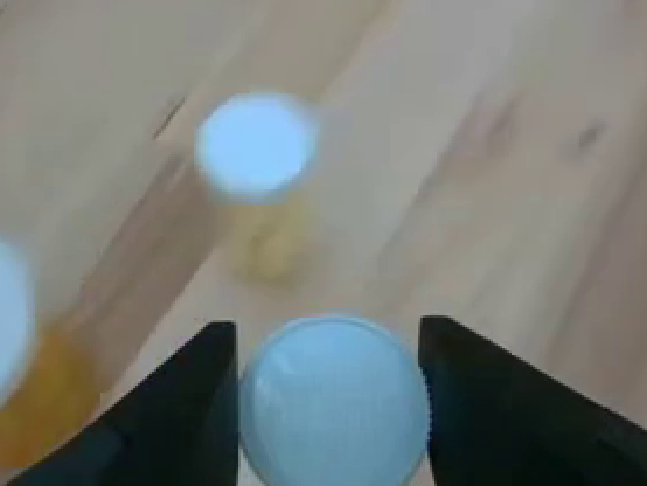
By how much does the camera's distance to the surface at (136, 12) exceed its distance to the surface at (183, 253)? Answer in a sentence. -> The difference in camera distance, the surface at (136, 12) minus the surface at (183, 253), is 3.9 cm.
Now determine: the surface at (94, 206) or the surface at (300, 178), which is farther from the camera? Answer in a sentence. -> Of the two, the surface at (94, 206) and the surface at (300, 178), the farther is the surface at (94, 206).
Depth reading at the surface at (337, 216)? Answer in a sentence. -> From where the picture was taken, the surface at (337, 216) is about 23.4 cm away.
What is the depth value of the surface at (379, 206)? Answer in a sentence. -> Along the camera's viewing axis, the surface at (379, 206) is 23.6 cm out.
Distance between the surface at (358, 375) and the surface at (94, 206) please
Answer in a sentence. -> The real-world distance between the surface at (358, 375) and the surface at (94, 206) is approximately 15.5 cm.
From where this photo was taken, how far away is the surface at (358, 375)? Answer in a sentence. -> The surface at (358, 375) sits 9.9 cm from the camera.
